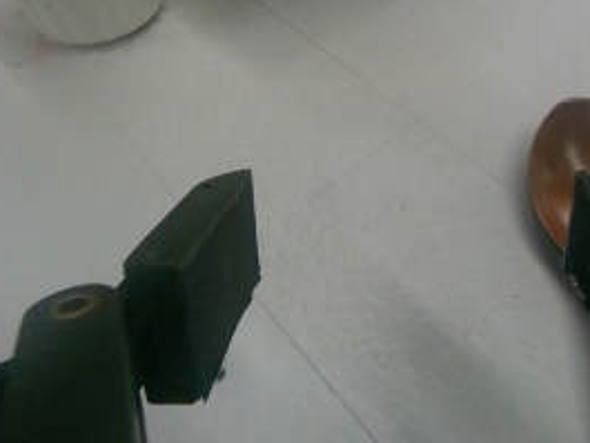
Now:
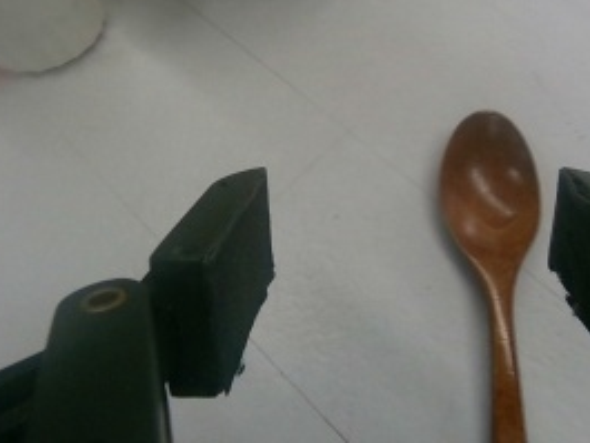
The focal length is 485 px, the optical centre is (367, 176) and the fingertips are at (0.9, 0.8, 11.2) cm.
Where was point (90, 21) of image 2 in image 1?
out of view
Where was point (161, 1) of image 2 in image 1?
out of view
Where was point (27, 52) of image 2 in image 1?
[79, 19]
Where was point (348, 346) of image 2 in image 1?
[416, 359]
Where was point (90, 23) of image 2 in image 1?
[146, 1]
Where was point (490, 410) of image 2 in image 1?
out of view
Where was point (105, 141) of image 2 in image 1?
[146, 115]
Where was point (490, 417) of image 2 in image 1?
out of view
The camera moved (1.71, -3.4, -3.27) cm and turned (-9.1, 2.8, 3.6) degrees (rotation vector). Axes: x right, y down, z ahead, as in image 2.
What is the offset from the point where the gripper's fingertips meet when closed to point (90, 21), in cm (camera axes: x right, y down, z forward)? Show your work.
In image 1: out of view, so can't triangulate
Depth ≈ 23.6 cm
Right of the camera ≈ -13.6 cm
Down from the camera ≈ -7.7 cm
From the fingertips = (right, down, depth) - fingertips = (-13.6, -7.7, 23.6) - (0.9, 0.8, 11.2) = (-14.5, -8.5, 12.4) cm
Would the fingertips close on that exact spot? no
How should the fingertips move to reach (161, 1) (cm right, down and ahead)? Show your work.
In image 1: out of view, so can't triangulate
Depth ≈ 26.1 cm
Right of the camera = (x - centre x) × depth / focal length = (161 - 367) × 26.1 / 485 = -11.1 cm
Down from the camera = (y - centre y) × depth / focal length = (1 - 176) × 26.1 / 485 = -9.4 cm
From the fingertips = (right, down, depth) - fingertips = (-11.1, -9.4, 26.1) - (0.9, 0.8, 11.2) = (-12.0, -10.2, 14.9) cm
Would the fingertips close on that exact spot? no
